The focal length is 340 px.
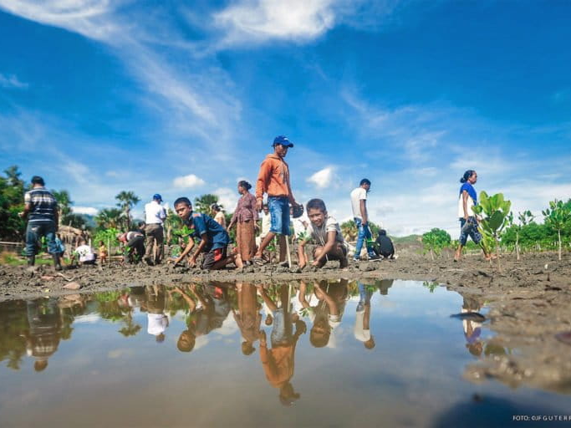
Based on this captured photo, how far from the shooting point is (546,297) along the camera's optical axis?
2.17m

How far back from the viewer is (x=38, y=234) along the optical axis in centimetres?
668

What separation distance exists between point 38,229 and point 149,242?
2.52 m

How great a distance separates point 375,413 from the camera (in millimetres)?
902

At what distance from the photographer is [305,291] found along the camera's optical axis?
11.5 feet

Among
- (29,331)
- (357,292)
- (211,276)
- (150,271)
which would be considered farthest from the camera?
(150,271)

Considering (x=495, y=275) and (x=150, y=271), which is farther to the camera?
(x=150, y=271)

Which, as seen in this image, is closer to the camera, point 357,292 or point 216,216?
point 357,292

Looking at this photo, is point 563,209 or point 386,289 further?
point 563,209

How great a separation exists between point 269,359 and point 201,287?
2918 millimetres

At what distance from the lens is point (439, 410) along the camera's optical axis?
0.91 metres

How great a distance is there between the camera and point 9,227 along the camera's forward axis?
2906 centimetres

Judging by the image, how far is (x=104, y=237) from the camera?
13.2 m

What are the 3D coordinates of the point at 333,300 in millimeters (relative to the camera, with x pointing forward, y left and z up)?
(2870, -406, -738)

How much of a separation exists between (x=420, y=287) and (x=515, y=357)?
2.43 meters

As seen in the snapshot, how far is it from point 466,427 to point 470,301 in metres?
1.96

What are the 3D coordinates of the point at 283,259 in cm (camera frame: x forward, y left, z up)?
(653, 3, -89)

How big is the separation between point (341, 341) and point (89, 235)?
43.5 m

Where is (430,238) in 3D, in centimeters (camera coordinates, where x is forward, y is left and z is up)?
(1583, -685, -117)

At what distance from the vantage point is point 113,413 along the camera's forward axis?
99 cm

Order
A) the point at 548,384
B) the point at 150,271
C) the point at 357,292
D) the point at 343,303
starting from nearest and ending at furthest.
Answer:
the point at 548,384 → the point at 343,303 → the point at 357,292 → the point at 150,271

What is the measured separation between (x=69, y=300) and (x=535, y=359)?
3942 millimetres

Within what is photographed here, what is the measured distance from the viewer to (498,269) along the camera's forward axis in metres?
4.38
